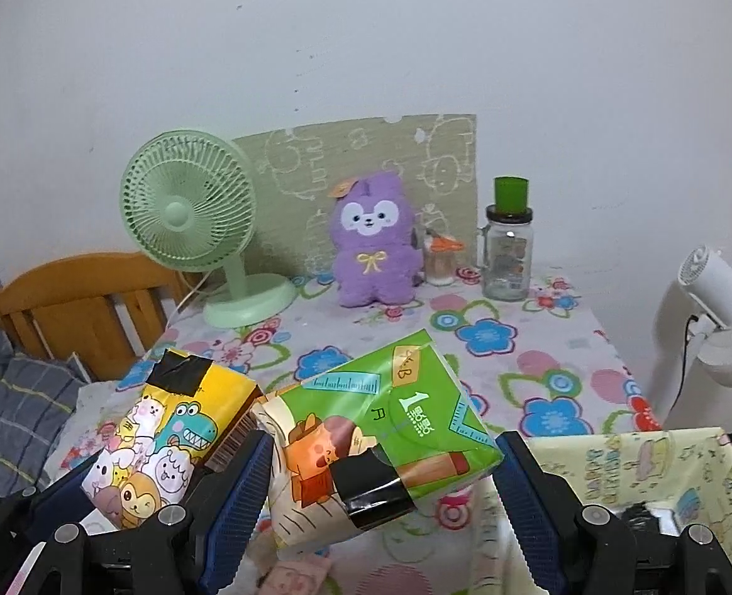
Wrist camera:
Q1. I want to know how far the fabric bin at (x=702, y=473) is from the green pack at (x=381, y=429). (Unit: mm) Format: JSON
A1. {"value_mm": 277}

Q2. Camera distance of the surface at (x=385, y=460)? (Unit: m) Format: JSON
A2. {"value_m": 0.103}

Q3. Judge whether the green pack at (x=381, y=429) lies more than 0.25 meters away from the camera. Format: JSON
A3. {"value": false}

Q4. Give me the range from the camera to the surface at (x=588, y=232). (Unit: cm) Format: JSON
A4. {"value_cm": 64.5}

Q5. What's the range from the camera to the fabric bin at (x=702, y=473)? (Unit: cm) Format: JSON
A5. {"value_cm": 18.8}

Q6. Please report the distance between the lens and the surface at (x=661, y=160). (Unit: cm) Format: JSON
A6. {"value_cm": 55.1}

